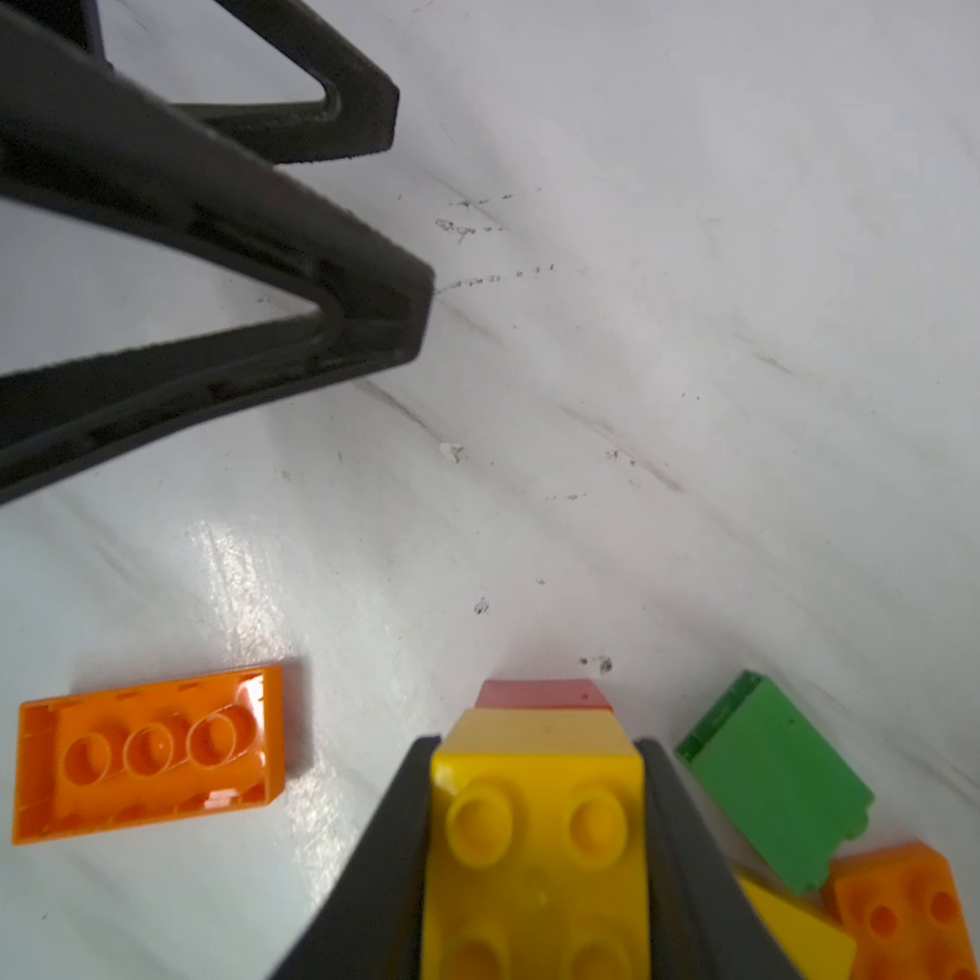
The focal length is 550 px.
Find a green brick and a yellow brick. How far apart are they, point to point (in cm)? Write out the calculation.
Green brick: at (767, 767), depth ≈ 14.1 cm
Yellow brick: at (538, 893), depth ≈ 7.1 cm
Difference across the image ≈ 6.3 cm
Depth difference = 14.1 - 7.1 = 7.0 cm
Total distance = √(difference across the image² + depth difference²) = √(6.3² + 7.0²) = 9.4 cm
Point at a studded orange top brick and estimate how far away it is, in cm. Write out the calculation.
Position in the image: (173, 750)
Edges: (17, 774), (282, 734)
Apparent size = √((282 - 17)² + (774 - 734)²) = 268 px
Physical size ≈ 6.5 cm
Depth = focal length · physical size / apparent size = 550 · 6.5 / 268 = 13.3 cm
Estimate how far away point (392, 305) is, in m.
0.074
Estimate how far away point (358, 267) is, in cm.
6.6
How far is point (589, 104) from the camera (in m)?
0.198
